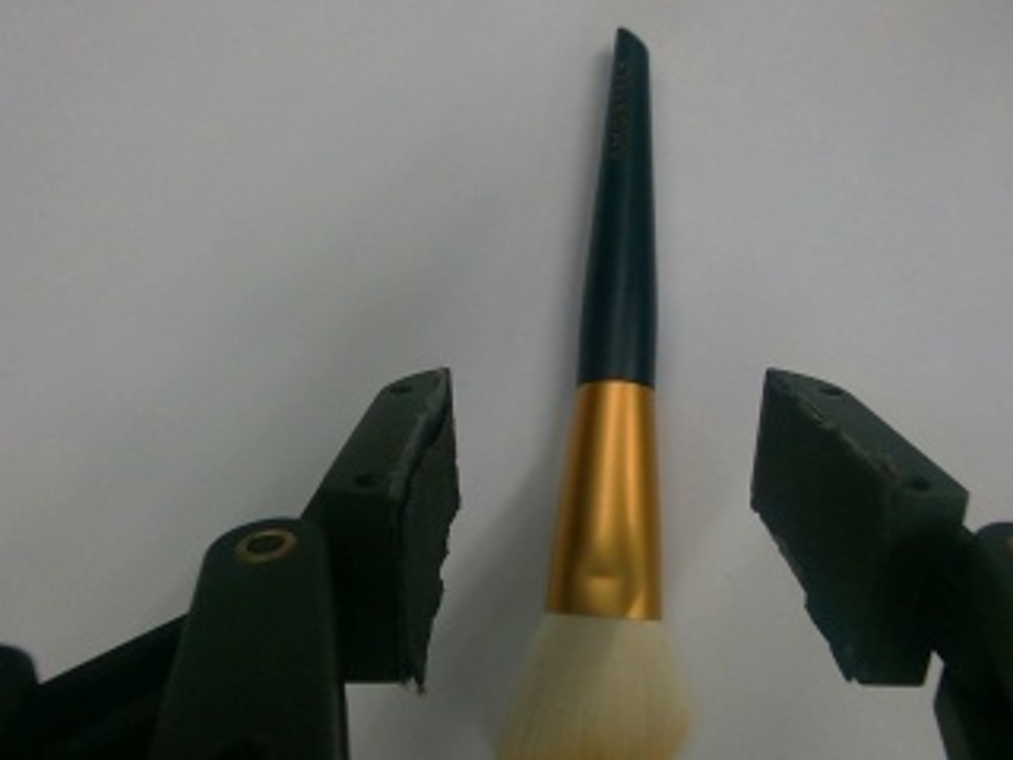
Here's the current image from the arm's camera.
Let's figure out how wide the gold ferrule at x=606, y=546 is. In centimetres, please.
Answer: 1.9 cm.
